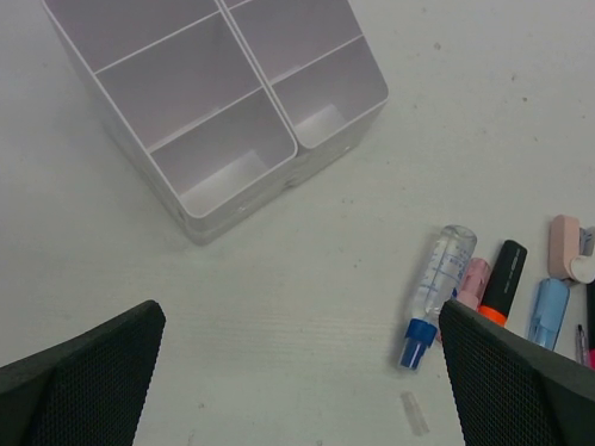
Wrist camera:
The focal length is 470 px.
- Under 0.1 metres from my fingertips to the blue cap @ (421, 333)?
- no
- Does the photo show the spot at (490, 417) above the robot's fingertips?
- no
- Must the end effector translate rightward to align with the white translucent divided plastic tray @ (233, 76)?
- no
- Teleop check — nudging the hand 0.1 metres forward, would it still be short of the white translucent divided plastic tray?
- yes
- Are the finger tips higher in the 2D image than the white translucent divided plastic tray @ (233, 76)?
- no
